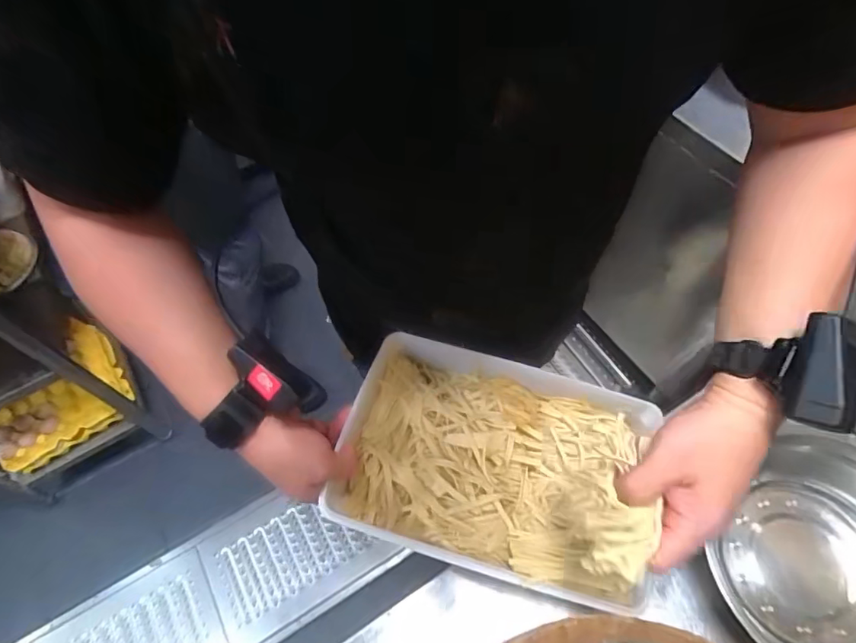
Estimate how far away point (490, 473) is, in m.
0.47
